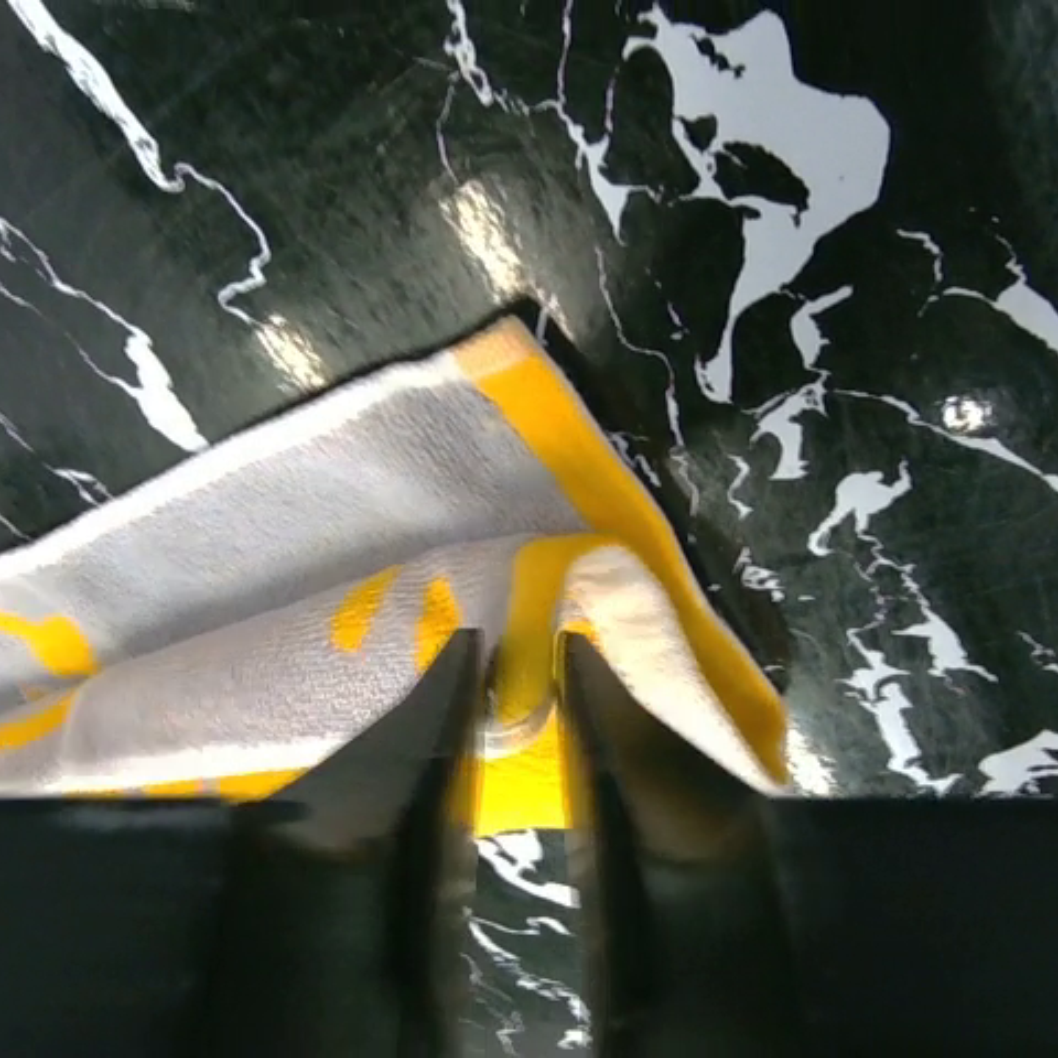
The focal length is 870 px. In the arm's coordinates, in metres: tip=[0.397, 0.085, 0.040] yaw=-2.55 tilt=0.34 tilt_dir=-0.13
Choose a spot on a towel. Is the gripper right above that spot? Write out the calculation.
Towel: pixel (195, 640)
Spot straight below the gripper: (518, 650)
Gap right in the image: about -0.089 m
Gap up in the image: about -0.040 m
Image right, in the arm's axes = (cos(yaw), sin(yaw)) = (cos(-2.55), sin(-2.55)) = (-0.830, -0.558)
Image up, in the arm's axes = (-sin(yaw), cos(yaw)) = (0.558, -0.830)
Move = gap right * image right + gap up * image up = -0.089 * (-0.830, -0.558) + (-0.040) * (0.558, -0.830) = (0.052, 0.083) m
New position = tip + move = (0.397, 0.085) + (0.052, 0.083) = (0.449, 0.168) m
Distance to move = sqrt(0.052^2 + 0.083^2) = 0.098 m
Lined up (within 0.02 m)? 0.098 >= 0.02, so no
